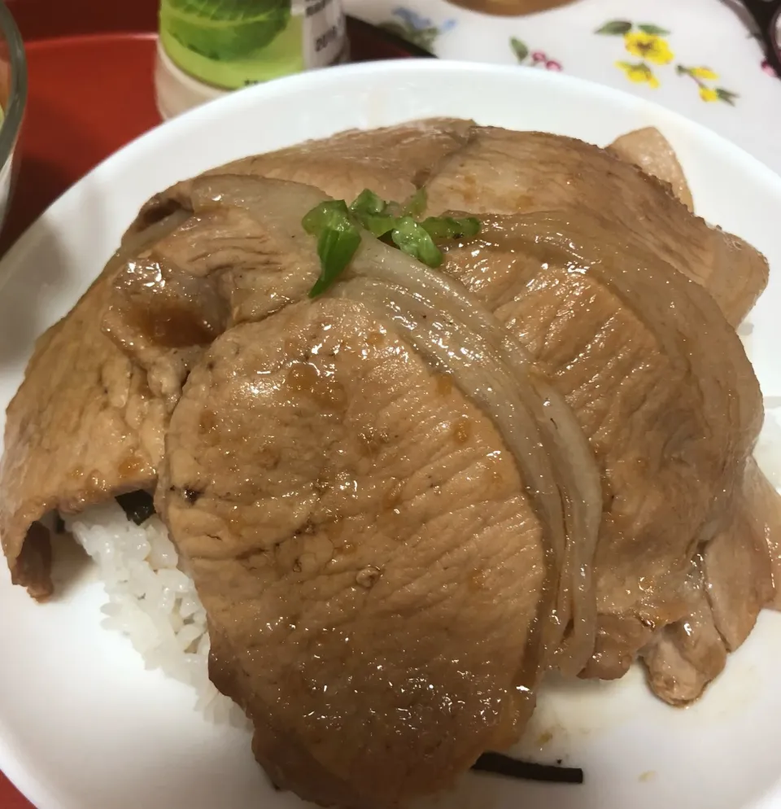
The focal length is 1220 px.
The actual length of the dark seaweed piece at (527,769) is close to three centimetres.
